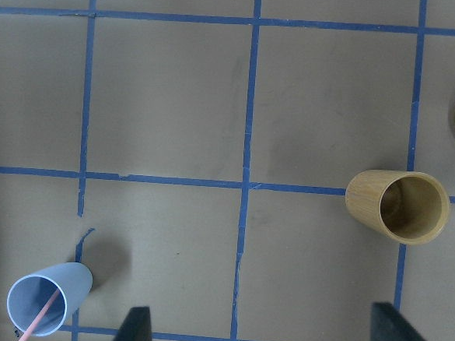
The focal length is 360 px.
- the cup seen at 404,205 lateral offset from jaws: 22.6cm to the right.
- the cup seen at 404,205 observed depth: 49.9cm.
